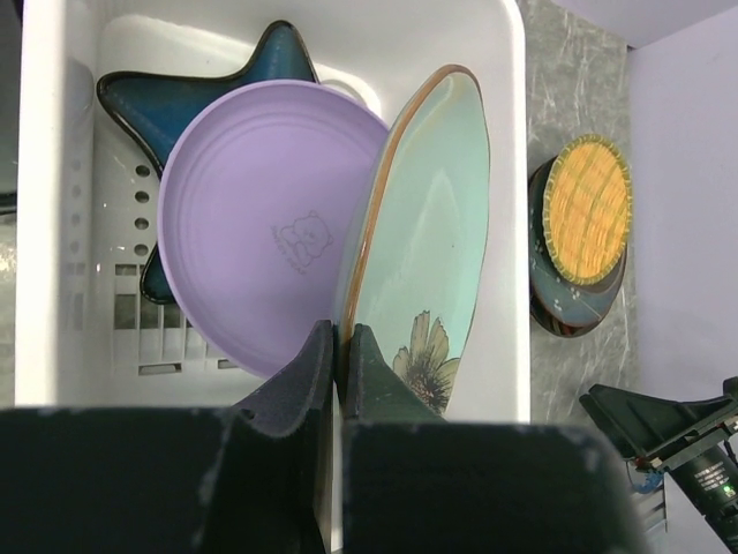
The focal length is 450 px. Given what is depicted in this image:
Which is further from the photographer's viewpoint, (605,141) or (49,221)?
(605,141)

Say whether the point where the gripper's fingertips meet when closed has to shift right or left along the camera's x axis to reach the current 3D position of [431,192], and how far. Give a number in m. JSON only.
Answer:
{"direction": "right", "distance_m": 0.034}

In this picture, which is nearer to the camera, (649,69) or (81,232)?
(81,232)

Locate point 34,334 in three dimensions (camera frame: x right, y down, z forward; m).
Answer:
(-0.124, 0.020, 0.166)

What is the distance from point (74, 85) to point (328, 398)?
18.7 cm

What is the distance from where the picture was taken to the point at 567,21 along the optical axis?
63.4 centimetres

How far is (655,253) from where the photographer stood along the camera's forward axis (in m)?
0.730

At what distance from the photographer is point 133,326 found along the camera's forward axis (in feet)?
1.012

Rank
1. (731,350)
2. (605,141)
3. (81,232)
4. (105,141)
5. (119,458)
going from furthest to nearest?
1. (731,350)
2. (605,141)
3. (105,141)
4. (81,232)
5. (119,458)

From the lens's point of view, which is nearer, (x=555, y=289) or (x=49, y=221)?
(x=49, y=221)

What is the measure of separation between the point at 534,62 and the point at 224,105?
0.479 metres

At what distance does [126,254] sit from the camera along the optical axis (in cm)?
31.0

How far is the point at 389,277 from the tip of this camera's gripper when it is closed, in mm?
45

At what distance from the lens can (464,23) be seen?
0.322 m

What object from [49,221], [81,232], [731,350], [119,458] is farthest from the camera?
[731,350]

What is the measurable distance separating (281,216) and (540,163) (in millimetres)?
419

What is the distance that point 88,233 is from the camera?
0.267 m

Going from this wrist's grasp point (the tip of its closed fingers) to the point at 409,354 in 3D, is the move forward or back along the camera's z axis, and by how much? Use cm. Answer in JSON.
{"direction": "forward", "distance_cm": 6.2}

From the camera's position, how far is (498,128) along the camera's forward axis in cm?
31.7

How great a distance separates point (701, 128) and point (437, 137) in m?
0.697

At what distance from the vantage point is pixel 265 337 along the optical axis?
0.290 metres

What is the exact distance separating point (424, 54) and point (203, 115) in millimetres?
192

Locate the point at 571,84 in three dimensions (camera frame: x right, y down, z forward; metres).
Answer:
(0.289, -0.276, 0.634)

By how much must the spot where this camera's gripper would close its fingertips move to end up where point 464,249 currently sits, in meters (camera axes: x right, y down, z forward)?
(0.056, -0.033, 0.084)

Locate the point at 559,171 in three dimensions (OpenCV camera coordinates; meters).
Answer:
(0.217, -0.122, 0.506)

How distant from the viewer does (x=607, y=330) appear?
0.667m

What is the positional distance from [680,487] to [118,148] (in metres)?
0.592
